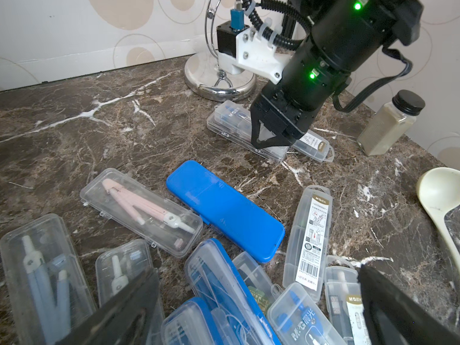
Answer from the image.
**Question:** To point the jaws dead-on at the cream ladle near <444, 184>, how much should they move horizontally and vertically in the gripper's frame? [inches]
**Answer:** right: 11.5 in, then down: 3.1 in

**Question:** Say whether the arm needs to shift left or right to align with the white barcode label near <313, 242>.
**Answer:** right

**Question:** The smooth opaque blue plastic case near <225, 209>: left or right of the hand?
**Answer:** left

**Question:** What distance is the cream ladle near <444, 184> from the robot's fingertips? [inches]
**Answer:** 14.4 in

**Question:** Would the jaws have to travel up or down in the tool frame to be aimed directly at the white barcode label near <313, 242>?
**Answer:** down

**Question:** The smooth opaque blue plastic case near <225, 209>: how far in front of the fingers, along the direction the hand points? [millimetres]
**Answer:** 132 mm

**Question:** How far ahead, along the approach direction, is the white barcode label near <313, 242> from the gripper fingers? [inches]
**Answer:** 4.4 in

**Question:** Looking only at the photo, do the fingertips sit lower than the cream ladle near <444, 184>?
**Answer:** yes

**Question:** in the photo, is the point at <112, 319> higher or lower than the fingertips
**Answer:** lower

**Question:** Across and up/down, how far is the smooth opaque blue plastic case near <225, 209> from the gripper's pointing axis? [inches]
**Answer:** left: 1.5 in, then down: 2.6 in

